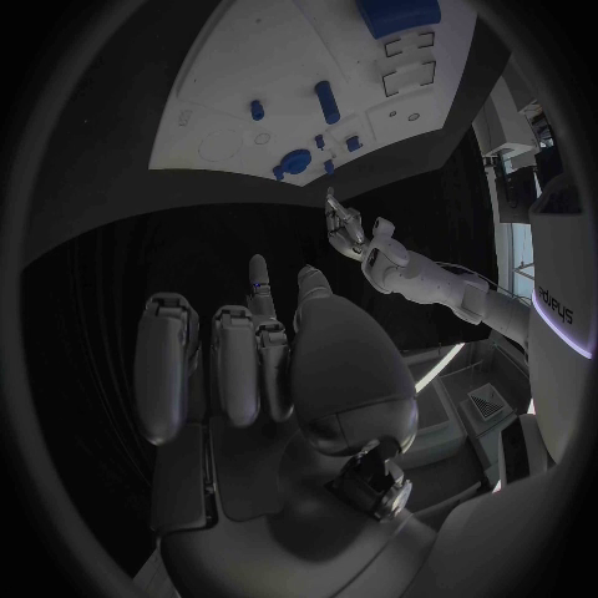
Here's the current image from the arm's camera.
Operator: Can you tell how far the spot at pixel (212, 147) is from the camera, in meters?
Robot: 0.177 meters from the camera.
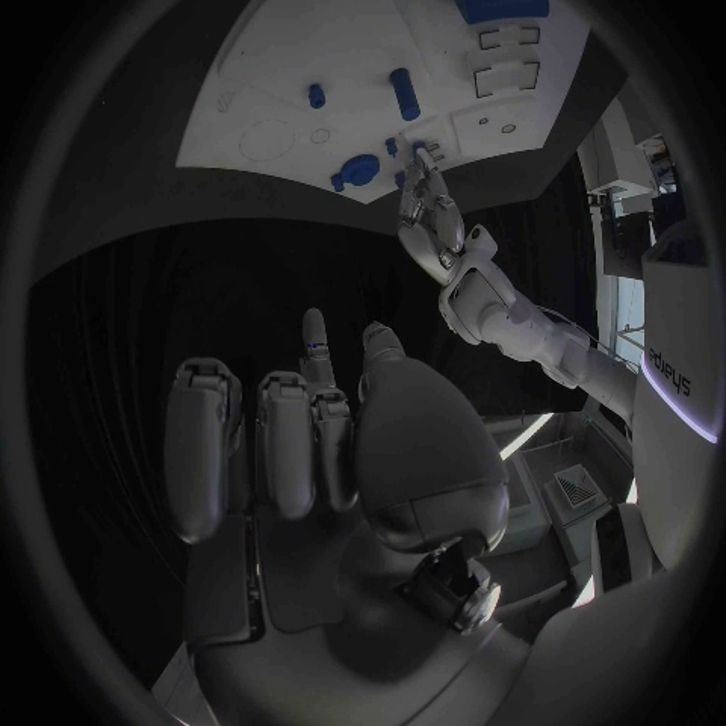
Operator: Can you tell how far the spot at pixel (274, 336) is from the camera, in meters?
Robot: 0.758 meters from the camera.
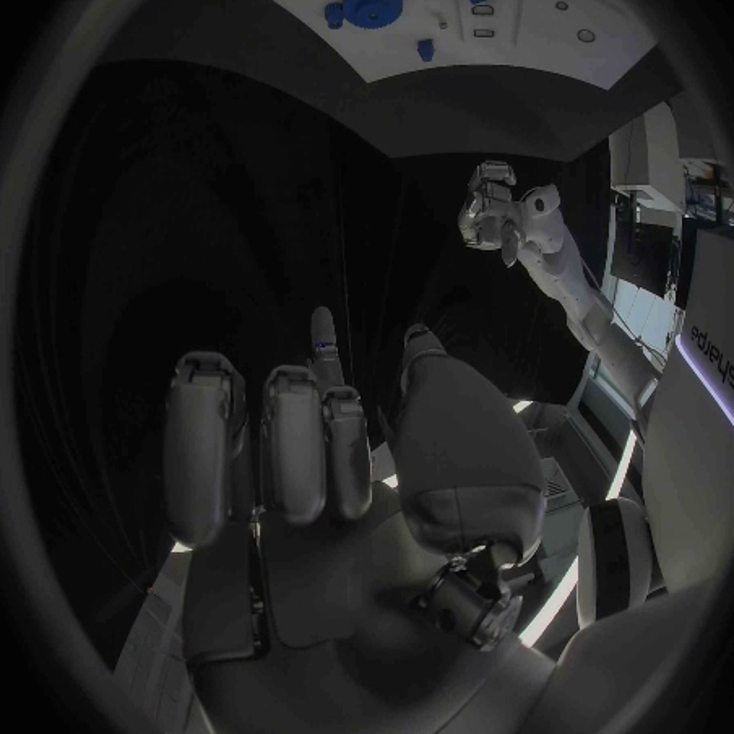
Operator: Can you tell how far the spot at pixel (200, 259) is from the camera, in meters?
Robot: 0.510 meters from the camera.
